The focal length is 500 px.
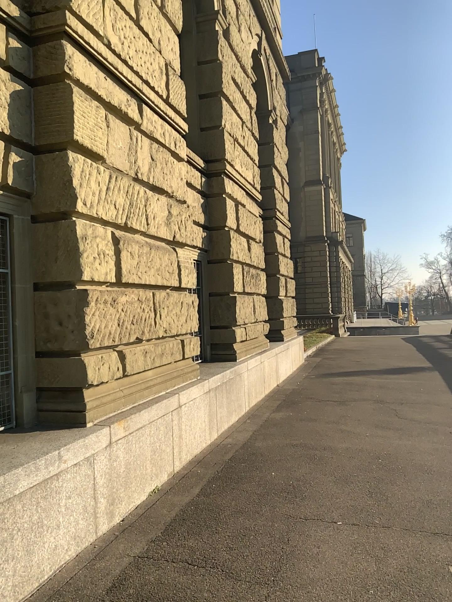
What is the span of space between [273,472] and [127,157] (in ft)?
10.3

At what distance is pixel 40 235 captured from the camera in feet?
12.0

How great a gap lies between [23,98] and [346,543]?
3.80 metres

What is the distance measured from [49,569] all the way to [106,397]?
1272 millimetres

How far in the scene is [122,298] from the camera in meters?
4.13

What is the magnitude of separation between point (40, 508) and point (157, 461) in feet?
4.87

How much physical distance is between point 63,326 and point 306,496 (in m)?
2.31

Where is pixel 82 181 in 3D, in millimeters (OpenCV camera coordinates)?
(-1080, -860, 3795)

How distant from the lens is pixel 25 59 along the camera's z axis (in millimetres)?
3656

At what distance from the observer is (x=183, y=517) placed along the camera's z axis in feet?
12.0

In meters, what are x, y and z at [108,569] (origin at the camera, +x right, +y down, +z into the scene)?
(-0.69, 1.62, 2.94)

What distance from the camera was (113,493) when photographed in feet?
11.8

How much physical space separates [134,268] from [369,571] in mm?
2847

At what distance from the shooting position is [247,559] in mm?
3061

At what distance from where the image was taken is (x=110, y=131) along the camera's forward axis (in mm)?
4320

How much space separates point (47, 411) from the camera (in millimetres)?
3672

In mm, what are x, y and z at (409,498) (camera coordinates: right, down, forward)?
(1446, 1600, 3924)

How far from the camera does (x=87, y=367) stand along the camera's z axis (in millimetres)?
3670
